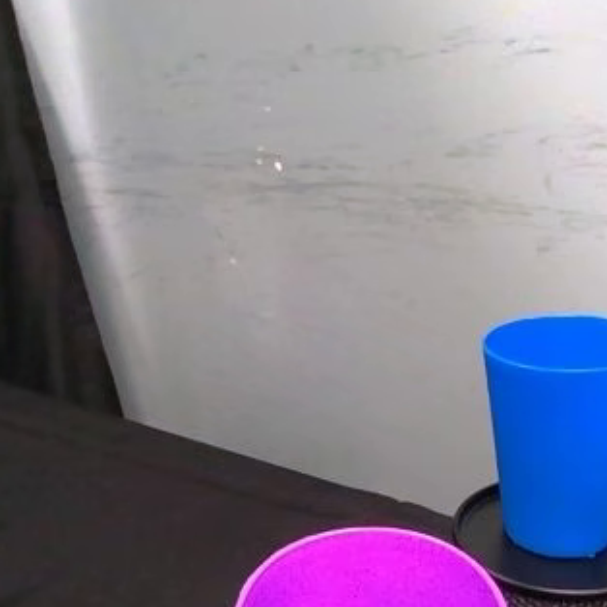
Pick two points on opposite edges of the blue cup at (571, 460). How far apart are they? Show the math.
True size ≈ 10.2 cm
Edge pixels: (571, 316), (571, 557)
Apparent size = 557 − 316 = 241 px
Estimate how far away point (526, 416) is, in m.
0.273
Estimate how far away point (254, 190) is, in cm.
87.4
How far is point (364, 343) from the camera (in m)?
0.864
